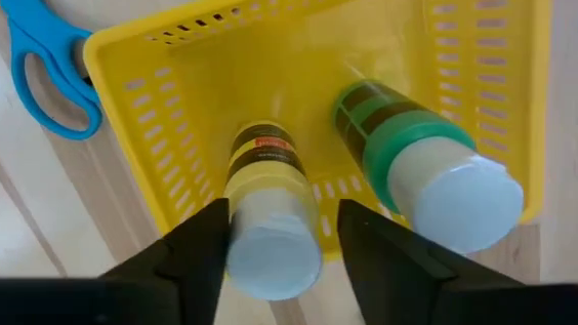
Is the fingertip distance to the blue-handled scissors at [44, 36] shorter than 10 inches? Return a boolean. true
